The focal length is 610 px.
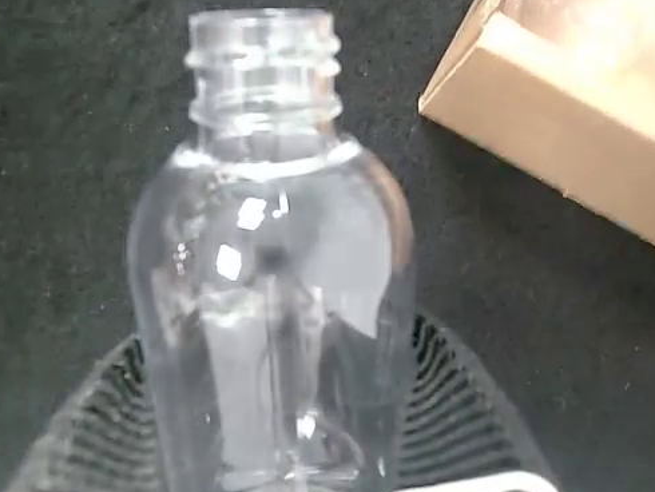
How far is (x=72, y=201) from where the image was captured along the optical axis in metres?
0.17

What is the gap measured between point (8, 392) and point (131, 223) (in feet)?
0.18

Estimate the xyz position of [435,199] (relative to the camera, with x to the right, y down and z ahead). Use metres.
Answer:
(0.032, -0.014, 0.183)

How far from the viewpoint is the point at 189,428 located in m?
0.10

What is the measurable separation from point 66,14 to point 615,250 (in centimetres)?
17.9

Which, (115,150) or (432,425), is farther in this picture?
(115,150)

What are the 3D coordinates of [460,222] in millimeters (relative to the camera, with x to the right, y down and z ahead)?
(40, -7, 183)

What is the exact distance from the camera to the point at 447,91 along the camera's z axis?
16.5 cm

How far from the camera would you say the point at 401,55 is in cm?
18.5

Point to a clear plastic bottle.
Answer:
(264, 243)

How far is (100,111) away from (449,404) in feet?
0.43

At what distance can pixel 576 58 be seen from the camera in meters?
0.19

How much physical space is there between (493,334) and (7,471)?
14.2cm

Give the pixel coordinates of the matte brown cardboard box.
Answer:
(595, 149)

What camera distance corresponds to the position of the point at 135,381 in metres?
0.10

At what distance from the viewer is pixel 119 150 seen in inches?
6.82

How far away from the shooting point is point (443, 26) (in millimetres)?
188
